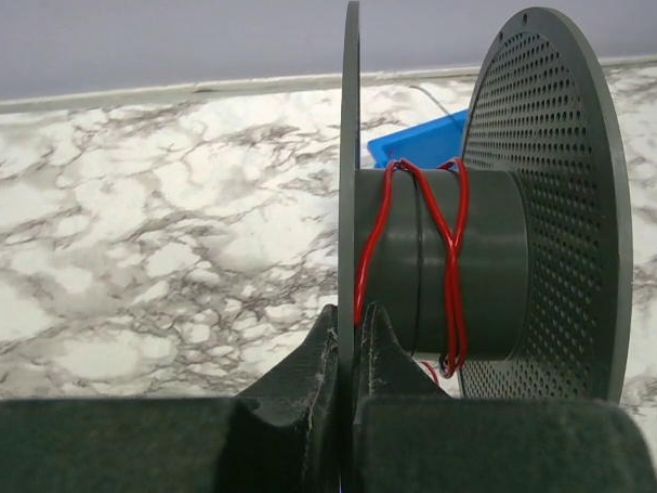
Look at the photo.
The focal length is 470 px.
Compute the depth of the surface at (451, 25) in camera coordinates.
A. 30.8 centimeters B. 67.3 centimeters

B. 67.3 centimeters

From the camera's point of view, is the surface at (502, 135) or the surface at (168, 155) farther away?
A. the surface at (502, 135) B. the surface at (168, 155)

B. the surface at (168, 155)

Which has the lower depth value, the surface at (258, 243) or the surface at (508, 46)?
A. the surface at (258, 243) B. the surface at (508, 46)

B. the surface at (508, 46)

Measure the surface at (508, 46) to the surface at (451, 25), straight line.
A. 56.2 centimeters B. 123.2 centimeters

A. 56.2 centimeters

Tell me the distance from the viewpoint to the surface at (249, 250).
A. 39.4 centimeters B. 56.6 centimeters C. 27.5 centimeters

B. 56.6 centimeters

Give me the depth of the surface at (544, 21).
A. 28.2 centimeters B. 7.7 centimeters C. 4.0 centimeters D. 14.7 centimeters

D. 14.7 centimeters

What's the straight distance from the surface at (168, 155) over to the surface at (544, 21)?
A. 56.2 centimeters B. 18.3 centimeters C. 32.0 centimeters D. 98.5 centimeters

A. 56.2 centimeters

